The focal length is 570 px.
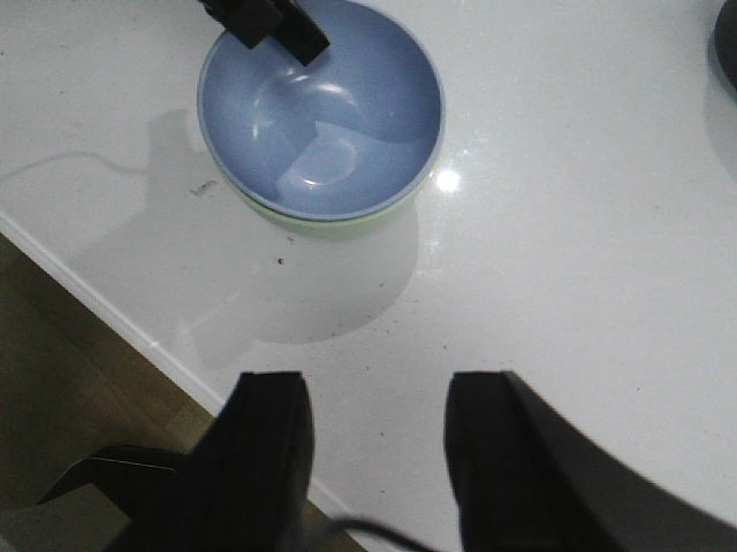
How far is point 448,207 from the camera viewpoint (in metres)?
0.371

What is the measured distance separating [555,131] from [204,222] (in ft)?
0.808

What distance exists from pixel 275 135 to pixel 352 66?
0.214 ft

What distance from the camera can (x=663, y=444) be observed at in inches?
12.25

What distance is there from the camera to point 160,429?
1.003 m

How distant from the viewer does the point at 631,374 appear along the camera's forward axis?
0.327 meters

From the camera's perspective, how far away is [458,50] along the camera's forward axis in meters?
0.425

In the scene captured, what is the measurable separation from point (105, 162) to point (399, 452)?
267mm

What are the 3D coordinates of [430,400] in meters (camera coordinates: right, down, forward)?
(0.037, 0.078, 0.320)

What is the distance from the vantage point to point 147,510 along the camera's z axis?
79 millimetres

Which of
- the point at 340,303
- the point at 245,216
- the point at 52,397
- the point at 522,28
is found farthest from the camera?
the point at 52,397

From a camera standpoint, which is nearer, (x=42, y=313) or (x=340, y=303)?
(x=340, y=303)

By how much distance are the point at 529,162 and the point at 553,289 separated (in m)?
0.092

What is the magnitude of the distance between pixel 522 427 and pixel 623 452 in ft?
0.834

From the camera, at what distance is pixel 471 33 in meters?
0.432

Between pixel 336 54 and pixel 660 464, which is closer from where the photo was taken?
pixel 660 464

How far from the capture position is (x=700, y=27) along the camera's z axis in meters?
0.436

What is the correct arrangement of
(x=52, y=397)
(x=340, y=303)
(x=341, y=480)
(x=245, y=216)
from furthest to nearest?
(x=52, y=397)
(x=245, y=216)
(x=340, y=303)
(x=341, y=480)

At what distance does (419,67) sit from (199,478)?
0.296 m

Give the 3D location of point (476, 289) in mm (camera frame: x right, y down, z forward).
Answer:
(68, 16, 347)

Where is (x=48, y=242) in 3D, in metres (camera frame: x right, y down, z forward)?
(-0.198, -0.013, 0.359)

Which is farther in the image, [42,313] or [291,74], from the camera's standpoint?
[42,313]

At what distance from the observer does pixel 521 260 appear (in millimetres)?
355
